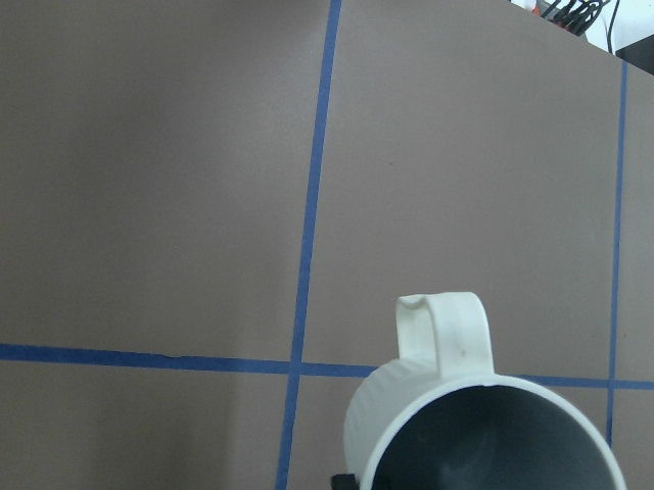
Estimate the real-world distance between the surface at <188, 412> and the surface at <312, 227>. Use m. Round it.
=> about 0.17 m
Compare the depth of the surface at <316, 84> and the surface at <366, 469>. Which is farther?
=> the surface at <316, 84>
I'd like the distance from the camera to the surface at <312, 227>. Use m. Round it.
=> about 0.39 m
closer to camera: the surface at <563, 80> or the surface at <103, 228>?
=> the surface at <103, 228>
